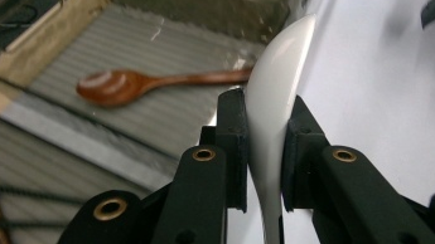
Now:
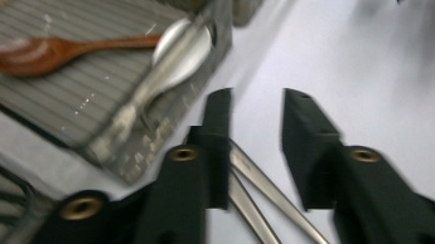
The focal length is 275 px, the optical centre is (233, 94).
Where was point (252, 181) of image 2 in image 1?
hidden
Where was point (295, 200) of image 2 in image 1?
hidden
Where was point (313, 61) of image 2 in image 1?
[352, 78]
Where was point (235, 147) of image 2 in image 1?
hidden
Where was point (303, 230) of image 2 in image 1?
hidden
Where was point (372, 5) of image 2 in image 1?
[399, 26]
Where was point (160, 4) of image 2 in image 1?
[212, 33]
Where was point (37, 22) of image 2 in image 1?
[106, 55]
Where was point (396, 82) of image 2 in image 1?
[427, 94]
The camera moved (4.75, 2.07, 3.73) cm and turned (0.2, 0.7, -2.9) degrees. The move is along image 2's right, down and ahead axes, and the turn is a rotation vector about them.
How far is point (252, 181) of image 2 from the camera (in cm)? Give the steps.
Match in image 1: hidden, so can't triangulate
Estimated depth ≈ 18.4 cm
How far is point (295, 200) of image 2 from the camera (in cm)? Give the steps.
Match in image 1: hidden, so can't triangulate
Estimated depth ≈ 17.9 cm
